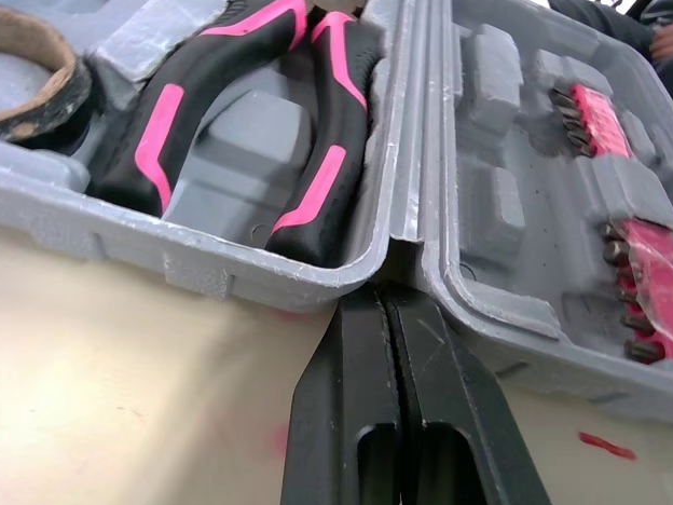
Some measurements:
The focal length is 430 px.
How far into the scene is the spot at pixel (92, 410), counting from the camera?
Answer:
I'd say 7.4 centimeters.
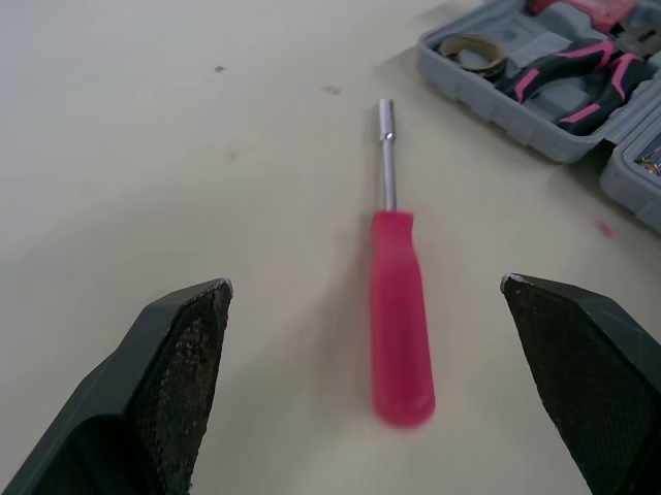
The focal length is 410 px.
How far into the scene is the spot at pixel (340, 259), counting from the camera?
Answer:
I'd say 17.5 centimeters.
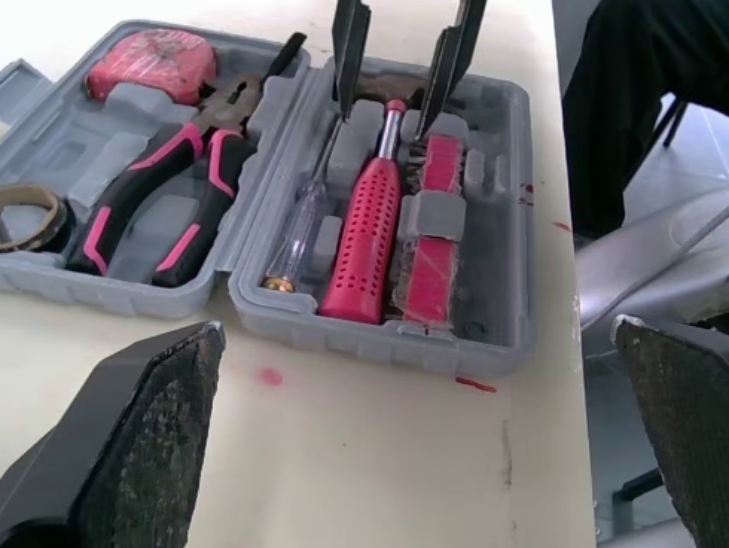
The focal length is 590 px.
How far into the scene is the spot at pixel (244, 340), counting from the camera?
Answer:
I'd say 23.0 centimeters.
